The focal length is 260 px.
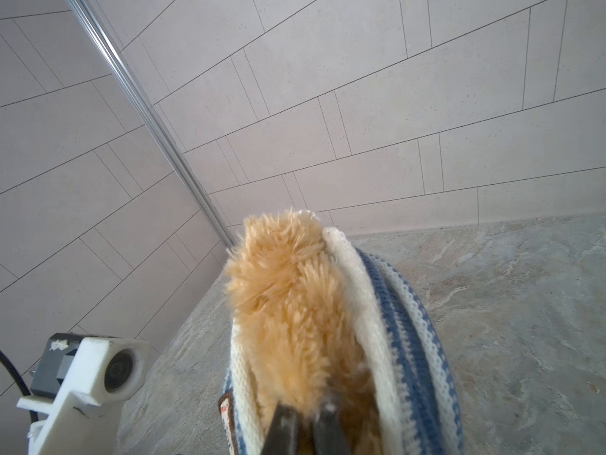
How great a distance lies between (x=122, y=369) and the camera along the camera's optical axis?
5.91 inches

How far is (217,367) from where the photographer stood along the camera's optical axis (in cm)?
51.2

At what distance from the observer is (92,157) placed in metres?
0.613

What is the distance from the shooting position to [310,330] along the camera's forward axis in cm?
8.3

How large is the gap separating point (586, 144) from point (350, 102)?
395mm

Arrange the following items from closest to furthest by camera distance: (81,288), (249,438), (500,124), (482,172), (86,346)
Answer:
(249,438) < (86,346) < (500,124) < (482,172) < (81,288)

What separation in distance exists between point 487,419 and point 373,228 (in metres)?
0.434

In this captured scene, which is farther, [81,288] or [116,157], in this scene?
[116,157]

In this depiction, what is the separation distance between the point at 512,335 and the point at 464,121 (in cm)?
34.3

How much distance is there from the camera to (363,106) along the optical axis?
0.529 meters

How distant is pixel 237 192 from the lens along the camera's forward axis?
78.1cm

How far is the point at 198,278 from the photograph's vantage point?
0.804 meters

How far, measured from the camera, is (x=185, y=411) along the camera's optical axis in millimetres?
459

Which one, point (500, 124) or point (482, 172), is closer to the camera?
point (500, 124)

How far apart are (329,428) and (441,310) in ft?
1.423

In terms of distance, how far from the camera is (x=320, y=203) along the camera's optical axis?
0.696 meters

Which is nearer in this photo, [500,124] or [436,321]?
[436,321]

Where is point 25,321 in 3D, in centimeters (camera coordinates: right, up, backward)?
(-54.2, -17.1, -48.0)

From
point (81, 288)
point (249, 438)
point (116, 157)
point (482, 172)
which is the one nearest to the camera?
point (249, 438)

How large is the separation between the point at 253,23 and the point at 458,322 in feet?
2.046

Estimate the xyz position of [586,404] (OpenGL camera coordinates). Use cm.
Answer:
(31.5, -18.3, -27.7)

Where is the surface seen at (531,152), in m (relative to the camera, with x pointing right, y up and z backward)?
(0.404, 0.121, -0.470)

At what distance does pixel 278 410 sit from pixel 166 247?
2.511 feet
